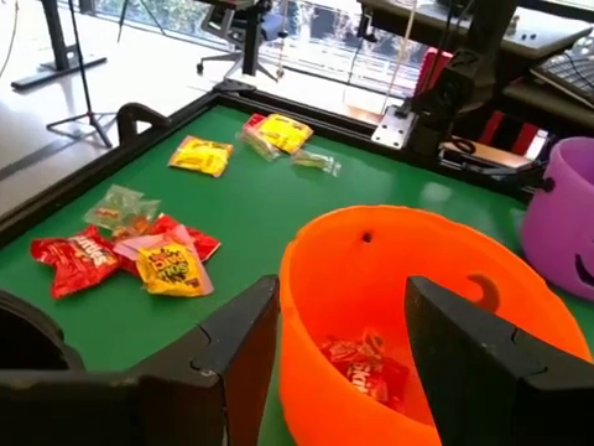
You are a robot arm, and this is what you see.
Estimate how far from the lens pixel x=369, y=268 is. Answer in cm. ~32.3 cm
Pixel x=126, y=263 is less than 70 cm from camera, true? yes
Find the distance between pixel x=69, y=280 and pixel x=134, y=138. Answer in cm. ~26.4 cm
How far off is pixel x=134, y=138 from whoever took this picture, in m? ~0.550 m
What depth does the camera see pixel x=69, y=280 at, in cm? ~34.9 cm
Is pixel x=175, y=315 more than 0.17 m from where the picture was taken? yes
